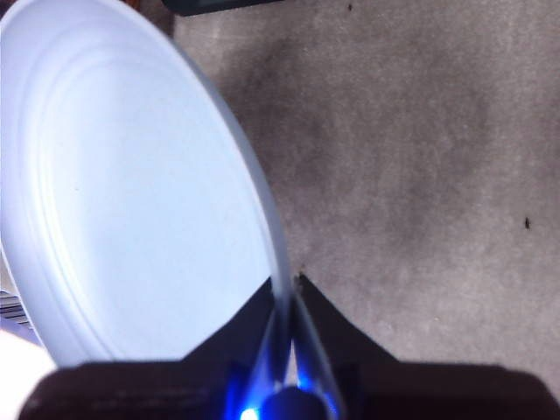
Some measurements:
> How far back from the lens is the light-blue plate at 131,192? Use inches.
7.2 inches
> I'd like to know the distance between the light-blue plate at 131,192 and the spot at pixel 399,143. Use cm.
15.2 centimeters
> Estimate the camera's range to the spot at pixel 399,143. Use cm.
23.6 centimeters
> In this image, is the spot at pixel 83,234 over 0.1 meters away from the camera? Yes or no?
yes
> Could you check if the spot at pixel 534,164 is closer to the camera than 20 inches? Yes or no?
yes
